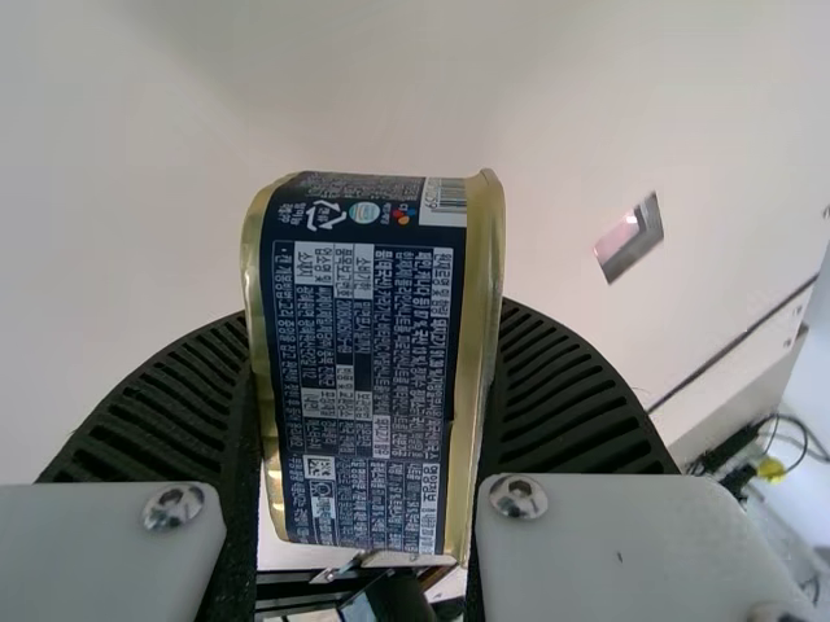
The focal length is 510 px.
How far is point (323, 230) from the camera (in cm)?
9.2
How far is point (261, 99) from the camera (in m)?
0.164
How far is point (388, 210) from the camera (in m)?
0.093
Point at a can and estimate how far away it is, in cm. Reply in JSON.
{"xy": [372, 272], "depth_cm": 9.3}
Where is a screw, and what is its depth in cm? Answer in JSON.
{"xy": [174, 506], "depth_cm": 6.6}
